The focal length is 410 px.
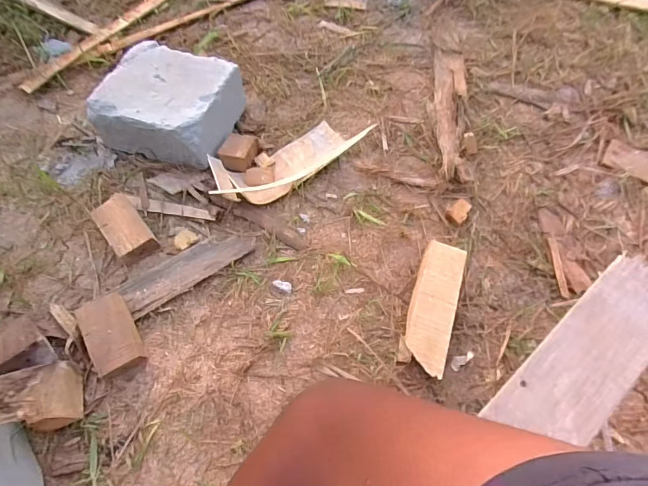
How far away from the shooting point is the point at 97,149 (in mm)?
738

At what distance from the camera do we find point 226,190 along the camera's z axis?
631 millimetres

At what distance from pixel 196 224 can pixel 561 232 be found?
59.0cm

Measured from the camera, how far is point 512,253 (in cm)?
66.2

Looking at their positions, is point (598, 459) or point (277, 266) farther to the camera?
point (277, 266)

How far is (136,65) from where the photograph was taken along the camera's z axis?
69.4 cm

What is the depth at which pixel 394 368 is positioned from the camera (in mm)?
572

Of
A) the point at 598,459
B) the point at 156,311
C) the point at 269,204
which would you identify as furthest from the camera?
the point at 269,204

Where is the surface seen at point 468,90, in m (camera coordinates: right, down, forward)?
(0.271, -0.286, 0.778)

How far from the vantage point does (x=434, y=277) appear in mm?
594

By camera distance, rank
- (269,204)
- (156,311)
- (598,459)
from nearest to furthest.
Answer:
(598,459) → (156,311) → (269,204)

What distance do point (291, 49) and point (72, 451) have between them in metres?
0.77

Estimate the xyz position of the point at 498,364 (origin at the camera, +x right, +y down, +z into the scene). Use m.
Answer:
(0.245, 0.170, 0.581)

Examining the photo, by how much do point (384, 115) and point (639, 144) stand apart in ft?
1.47

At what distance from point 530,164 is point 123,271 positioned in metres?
0.70

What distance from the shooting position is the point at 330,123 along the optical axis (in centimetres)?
75.7

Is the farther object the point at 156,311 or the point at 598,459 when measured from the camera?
the point at 156,311

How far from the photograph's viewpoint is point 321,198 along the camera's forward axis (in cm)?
69.8

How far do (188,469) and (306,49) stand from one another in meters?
0.76

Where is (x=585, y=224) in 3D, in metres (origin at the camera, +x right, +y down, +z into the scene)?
(0.431, -0.031, 0.682)

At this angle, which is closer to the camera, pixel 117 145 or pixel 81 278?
pixel 81 278

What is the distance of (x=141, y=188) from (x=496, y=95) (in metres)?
0.66

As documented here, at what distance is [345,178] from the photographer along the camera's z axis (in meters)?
0.71
